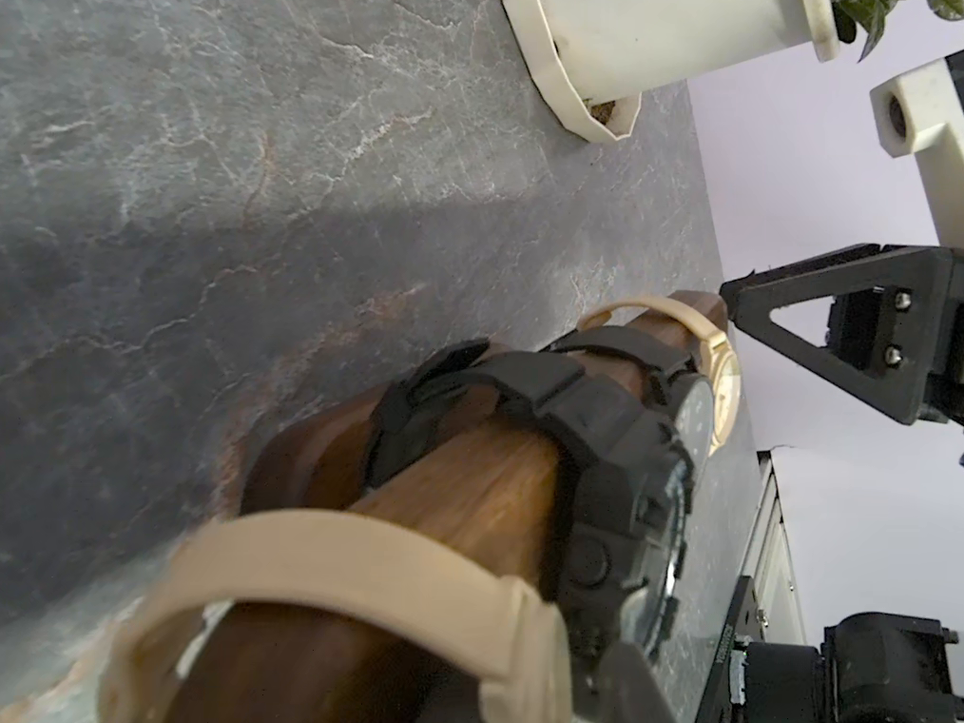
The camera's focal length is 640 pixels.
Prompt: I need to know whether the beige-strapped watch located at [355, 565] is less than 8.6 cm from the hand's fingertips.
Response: Yes.

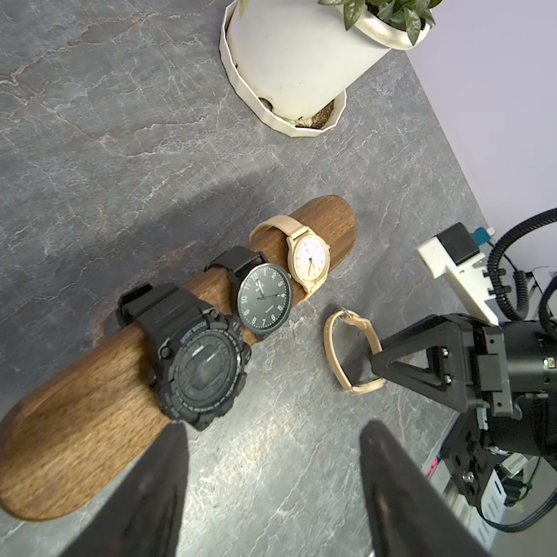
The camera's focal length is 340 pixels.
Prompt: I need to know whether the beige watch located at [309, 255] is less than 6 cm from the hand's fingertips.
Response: No.

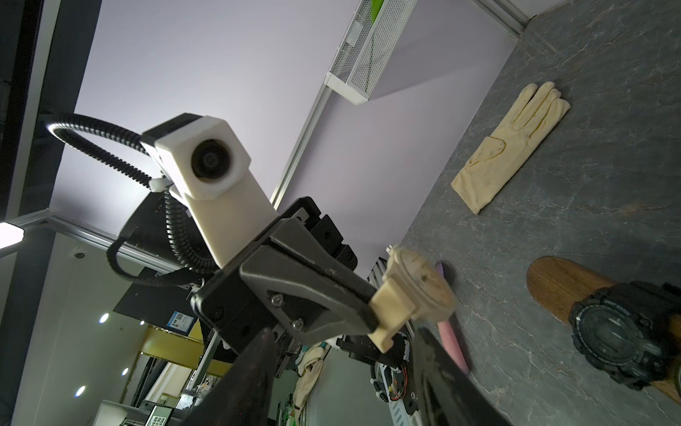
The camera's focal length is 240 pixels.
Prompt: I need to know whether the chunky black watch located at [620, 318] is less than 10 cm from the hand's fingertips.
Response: No.

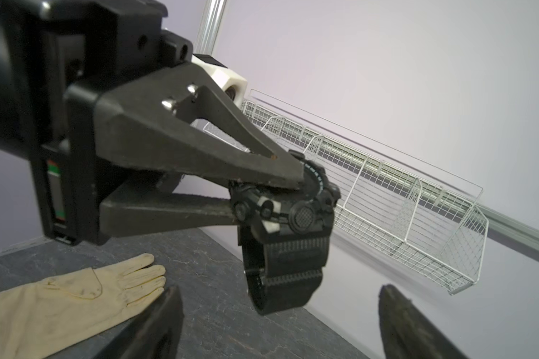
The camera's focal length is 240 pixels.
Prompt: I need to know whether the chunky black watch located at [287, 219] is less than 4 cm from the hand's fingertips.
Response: Yes.

